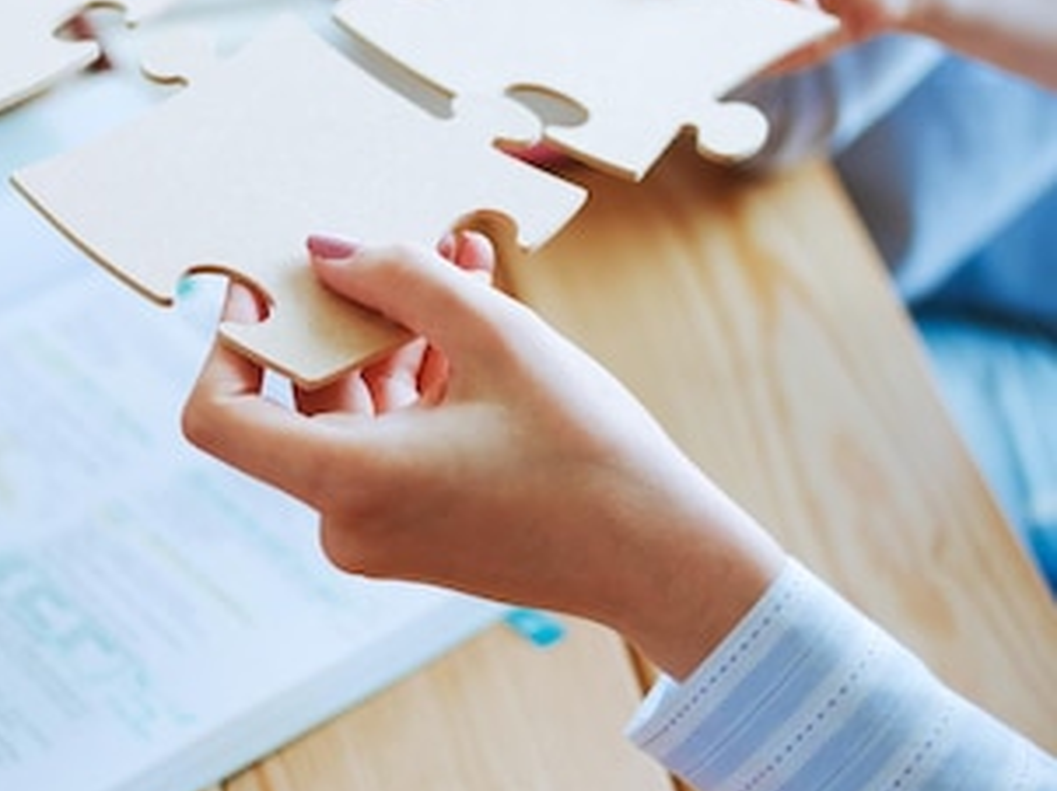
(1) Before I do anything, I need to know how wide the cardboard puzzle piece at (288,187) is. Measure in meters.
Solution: Somewhere near 0.107 meters.
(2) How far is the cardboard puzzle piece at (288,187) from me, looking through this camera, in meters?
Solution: Depth: 0.990 meters.
